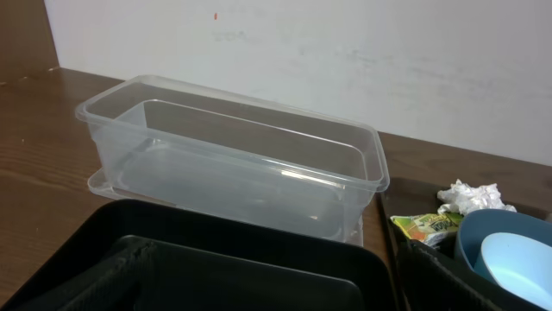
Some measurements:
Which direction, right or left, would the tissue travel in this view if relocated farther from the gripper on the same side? right
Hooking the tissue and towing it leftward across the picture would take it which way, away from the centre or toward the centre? toward the centre
